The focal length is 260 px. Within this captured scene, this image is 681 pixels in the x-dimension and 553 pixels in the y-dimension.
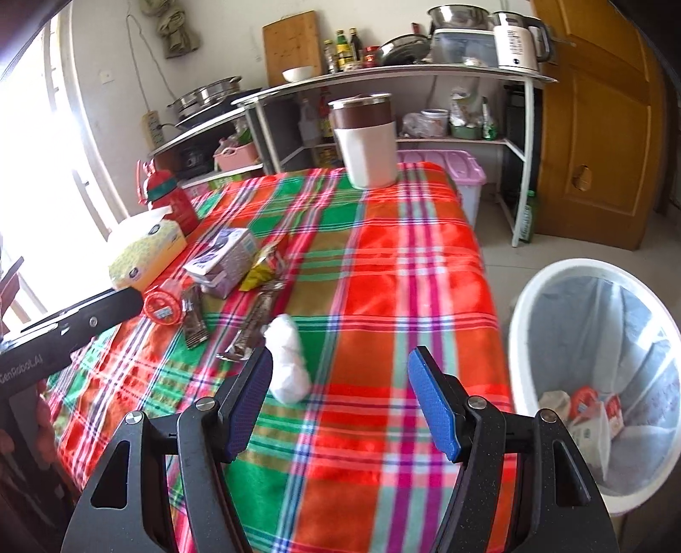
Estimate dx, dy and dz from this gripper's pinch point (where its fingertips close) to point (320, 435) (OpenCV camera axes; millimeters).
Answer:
(-12, 51, 8)

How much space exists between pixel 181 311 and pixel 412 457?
0.24 m

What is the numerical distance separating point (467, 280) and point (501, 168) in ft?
4.10

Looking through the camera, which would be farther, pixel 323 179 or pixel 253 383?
pixel 323 179

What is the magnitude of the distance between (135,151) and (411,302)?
4.882ft

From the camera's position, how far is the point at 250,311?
210 mm

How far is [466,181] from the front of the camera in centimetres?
74.8

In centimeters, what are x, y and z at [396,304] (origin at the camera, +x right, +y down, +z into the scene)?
(4.5, 1.4, 19.9)

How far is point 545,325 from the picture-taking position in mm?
198

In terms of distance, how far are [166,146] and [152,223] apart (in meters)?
1.07

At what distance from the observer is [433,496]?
0.320ft

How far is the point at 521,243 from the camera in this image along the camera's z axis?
0.93m

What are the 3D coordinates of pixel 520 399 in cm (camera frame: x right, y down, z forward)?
(11.1, 6.9, 12.0)

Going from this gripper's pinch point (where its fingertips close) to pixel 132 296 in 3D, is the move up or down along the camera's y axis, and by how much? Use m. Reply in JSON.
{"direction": "up", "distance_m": 0.030}

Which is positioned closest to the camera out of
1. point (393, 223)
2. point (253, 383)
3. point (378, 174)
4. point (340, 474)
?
point (253, 383)

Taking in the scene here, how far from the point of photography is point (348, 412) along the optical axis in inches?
5.72

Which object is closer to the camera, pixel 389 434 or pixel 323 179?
pixel 389 434

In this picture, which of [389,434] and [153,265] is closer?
[389,434]

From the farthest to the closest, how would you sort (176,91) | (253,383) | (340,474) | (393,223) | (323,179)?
(176,91)
(323,179)
(393,223)
(340,474)
(253,383)

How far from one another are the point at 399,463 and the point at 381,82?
133.5cm

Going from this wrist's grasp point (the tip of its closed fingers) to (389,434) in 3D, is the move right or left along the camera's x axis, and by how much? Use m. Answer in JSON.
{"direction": "right", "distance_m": 0.028}

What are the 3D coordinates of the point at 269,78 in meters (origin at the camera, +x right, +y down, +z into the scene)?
(-0.355, -1.073, 1.005)

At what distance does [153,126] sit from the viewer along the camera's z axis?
93.9 centimetres

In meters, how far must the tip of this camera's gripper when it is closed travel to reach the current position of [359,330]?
0.06

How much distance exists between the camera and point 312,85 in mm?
783

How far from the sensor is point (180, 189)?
0.37 m

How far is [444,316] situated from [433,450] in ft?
0.32
